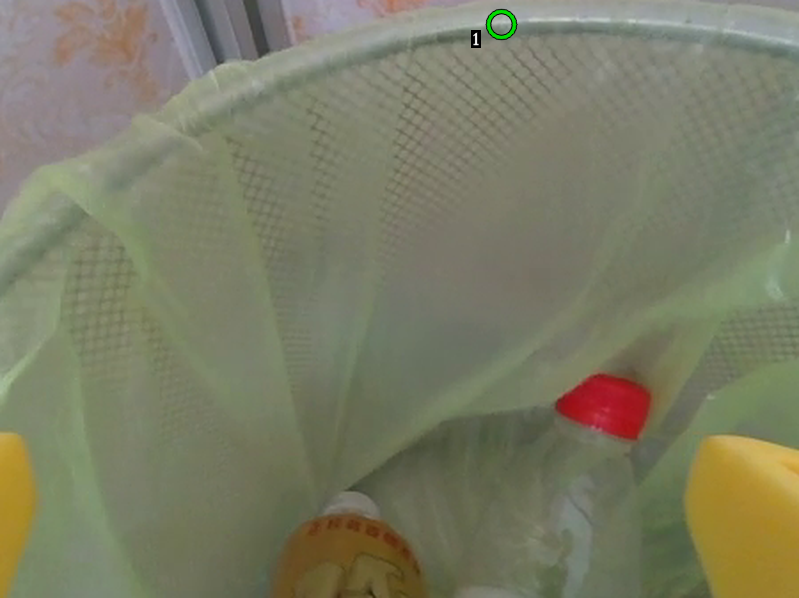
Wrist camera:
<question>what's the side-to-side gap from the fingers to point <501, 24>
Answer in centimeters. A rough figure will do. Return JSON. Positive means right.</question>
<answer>{"right_cm": 3}</answer>
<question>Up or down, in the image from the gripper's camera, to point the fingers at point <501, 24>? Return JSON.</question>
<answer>{"result": "up"}</answer>
